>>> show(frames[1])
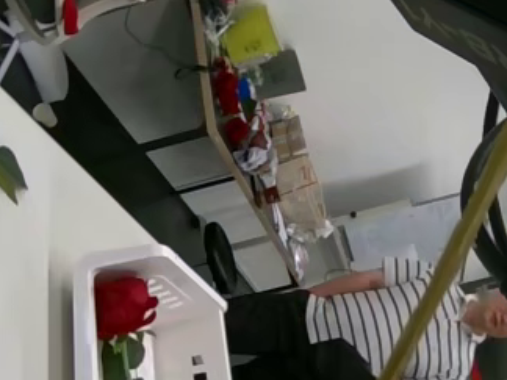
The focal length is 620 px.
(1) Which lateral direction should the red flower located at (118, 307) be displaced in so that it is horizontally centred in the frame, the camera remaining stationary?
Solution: right
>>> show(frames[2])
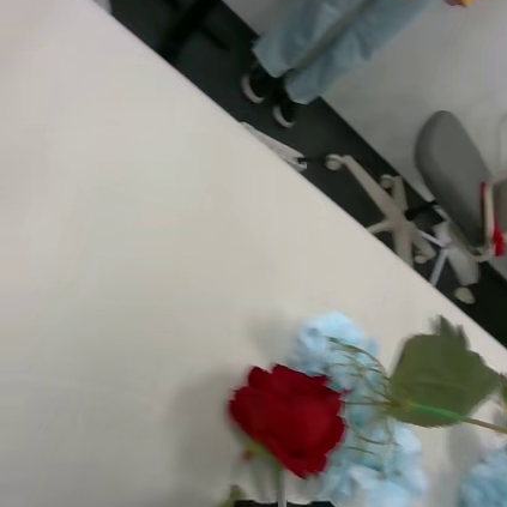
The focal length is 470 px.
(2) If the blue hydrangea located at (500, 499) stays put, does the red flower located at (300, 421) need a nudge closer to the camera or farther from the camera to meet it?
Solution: farther
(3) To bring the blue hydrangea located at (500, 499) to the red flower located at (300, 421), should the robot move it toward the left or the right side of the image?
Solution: left
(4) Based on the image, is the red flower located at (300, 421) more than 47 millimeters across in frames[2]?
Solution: yes
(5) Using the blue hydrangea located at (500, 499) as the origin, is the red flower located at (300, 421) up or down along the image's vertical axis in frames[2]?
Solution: up
